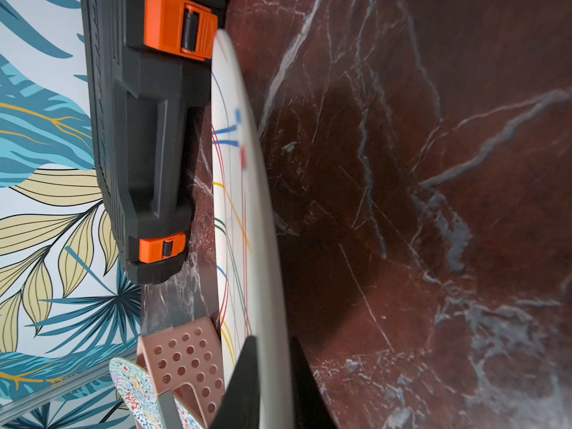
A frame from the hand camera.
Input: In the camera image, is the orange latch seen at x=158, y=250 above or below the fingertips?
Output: In the camera image, the orange latch seen at x=158, y=250 is above the fingertips.
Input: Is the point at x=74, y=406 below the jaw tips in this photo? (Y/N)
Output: Y.
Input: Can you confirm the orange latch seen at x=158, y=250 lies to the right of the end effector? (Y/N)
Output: N
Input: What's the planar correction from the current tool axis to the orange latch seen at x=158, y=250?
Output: You'd move 14.3 cm to the left and 9.0 cm down.
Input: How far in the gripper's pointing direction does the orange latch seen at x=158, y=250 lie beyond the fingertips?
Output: Estimated 18.7 cm.
